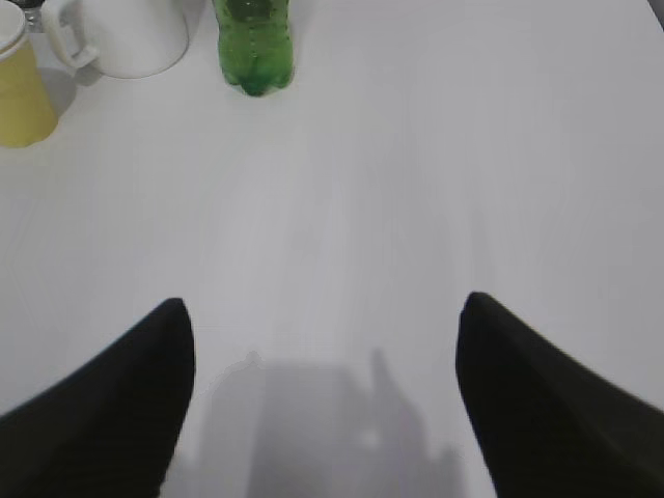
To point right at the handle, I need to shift 6.8in left and 2.2in up.
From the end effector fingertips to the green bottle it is 11.3in.
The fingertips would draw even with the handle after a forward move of 10.2in.
